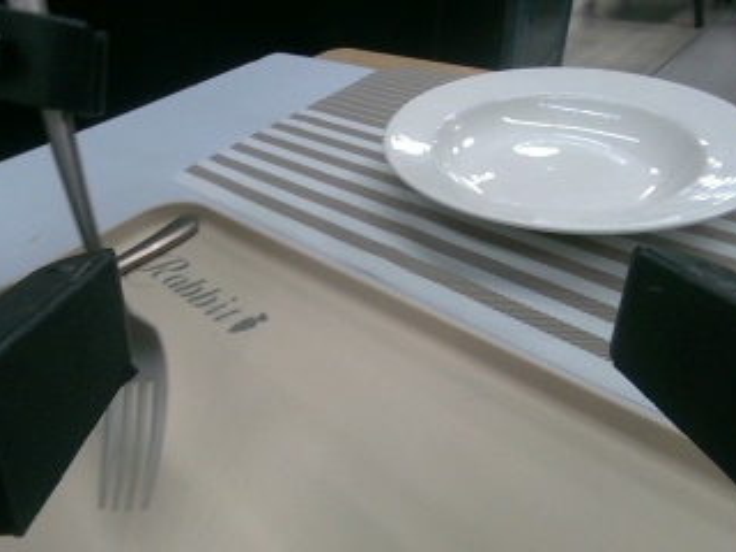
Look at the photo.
Does this frame include the tray? yes
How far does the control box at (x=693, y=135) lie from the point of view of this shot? I don't see any control box in this image.
Quick one: pixel (x=224, y=26) nearer the lens than pixel (x=592, y=378)? no
what depth is pixel (x=249, y=353) at 0.230 meters
